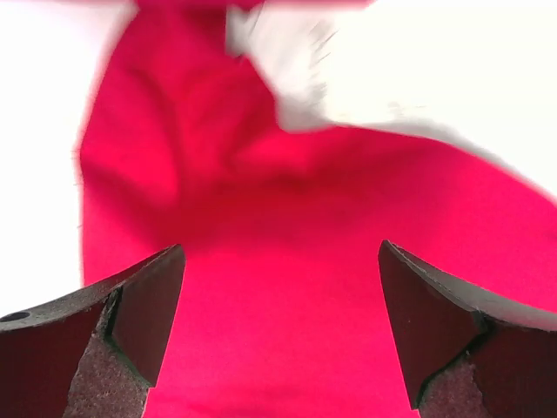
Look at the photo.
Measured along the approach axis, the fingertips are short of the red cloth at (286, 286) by 4 cm.
